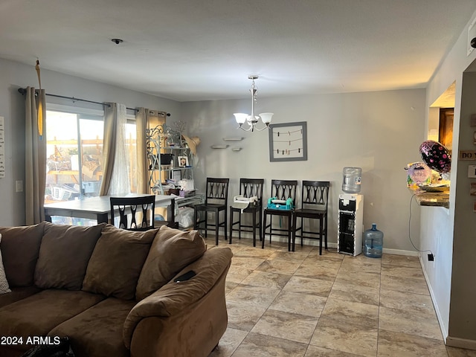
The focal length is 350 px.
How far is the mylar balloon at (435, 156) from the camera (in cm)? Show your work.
Edges: (421, 143), (449, 170)
True span ~ 32.7 cm
Span in the image = sqrt((449 - 421)**2 + (170 - 143)**2) = 39 px
Distance = focal length * true span / span in the image = 350 * 32.7 / 39 = 293.5 cm
